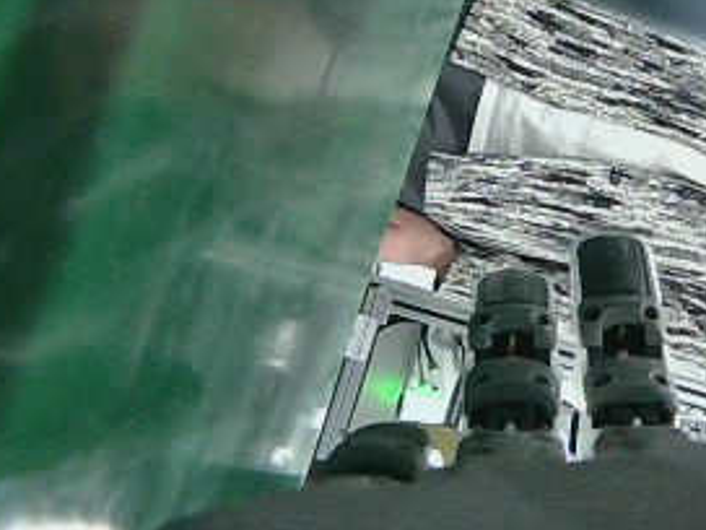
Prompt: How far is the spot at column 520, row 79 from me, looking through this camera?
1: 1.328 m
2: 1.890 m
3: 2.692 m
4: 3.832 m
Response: 1: 1.328 m

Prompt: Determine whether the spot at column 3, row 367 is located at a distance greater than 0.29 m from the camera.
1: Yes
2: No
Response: 2: No

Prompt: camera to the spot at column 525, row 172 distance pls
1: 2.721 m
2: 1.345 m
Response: 2: 1.345 m

